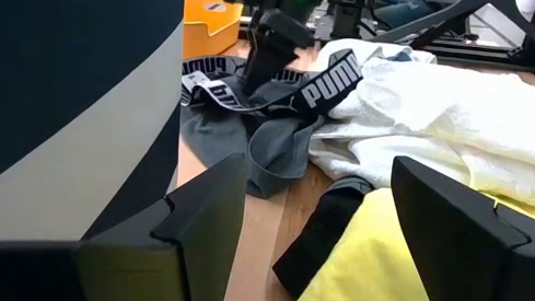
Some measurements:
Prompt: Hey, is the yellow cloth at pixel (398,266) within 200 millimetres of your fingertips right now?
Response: yes

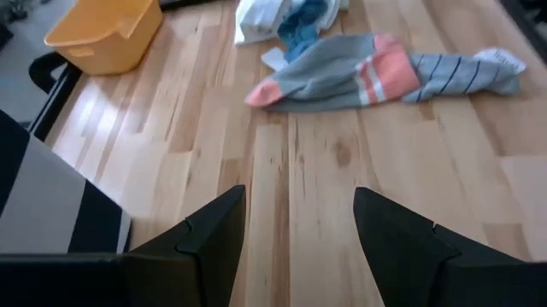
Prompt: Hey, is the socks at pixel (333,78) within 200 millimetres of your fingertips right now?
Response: no

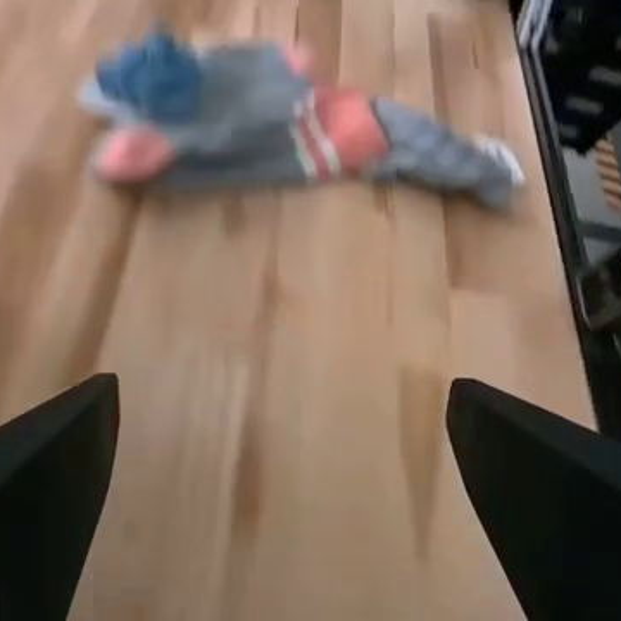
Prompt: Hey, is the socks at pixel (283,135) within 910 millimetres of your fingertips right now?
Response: yes

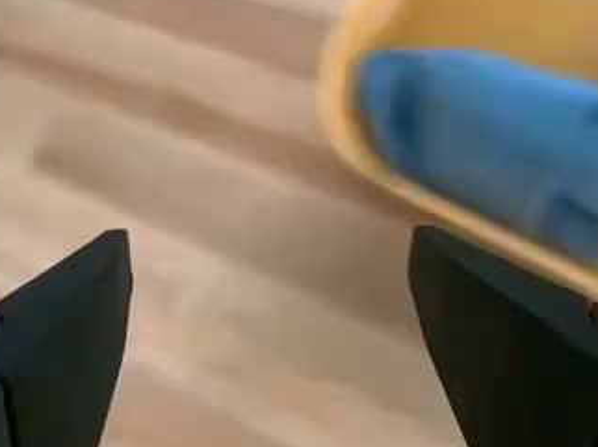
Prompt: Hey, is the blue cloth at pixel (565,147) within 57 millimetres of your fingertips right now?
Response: no

